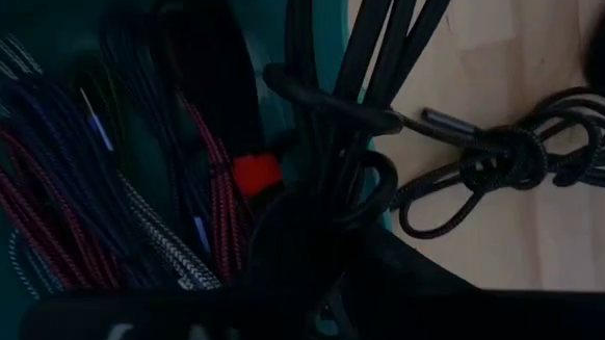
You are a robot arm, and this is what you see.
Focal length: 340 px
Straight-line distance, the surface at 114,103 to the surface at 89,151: 3 centimeters.
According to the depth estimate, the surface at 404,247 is 8 centimeters from the camera.
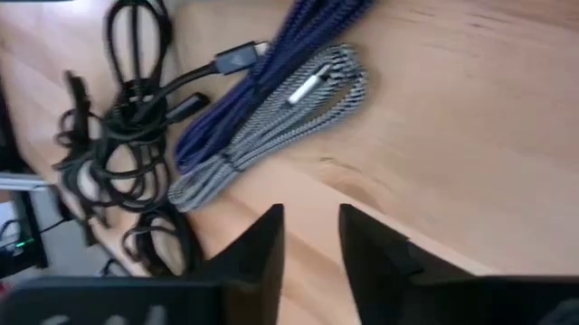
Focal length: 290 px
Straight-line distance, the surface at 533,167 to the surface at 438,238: 4 centimeters.
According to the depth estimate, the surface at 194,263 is 24 centimeters from the camera.
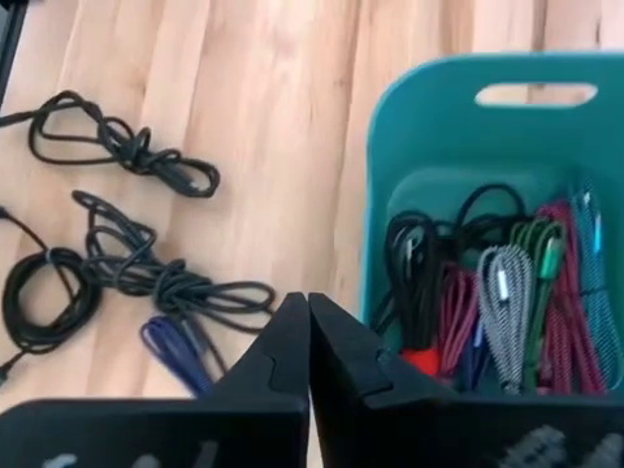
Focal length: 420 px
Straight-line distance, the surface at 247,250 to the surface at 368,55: 19 centimeters.
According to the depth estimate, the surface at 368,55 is 36 centimeters from the camera.
